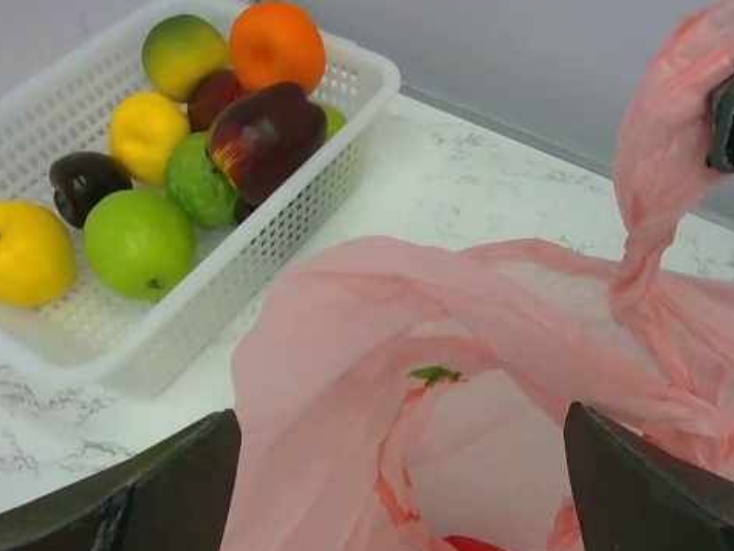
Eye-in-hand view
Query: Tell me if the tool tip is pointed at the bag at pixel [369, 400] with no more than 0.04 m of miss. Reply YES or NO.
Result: NO
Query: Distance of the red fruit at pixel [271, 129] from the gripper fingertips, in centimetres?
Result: 32.0 cm
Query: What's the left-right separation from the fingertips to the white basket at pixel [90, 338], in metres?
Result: 0.245 m left
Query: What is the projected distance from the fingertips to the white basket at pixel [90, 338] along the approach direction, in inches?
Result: 8.9 in
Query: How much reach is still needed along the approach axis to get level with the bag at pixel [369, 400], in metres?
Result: 0.041 m
